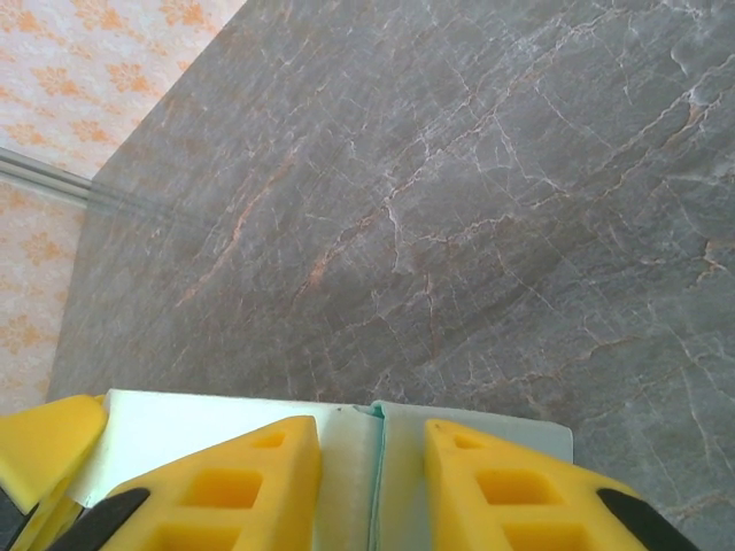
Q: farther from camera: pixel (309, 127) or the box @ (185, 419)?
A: Pixel (309, 127).
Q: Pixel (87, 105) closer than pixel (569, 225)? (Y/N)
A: N.
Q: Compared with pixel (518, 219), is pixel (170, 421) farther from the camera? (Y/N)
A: N.
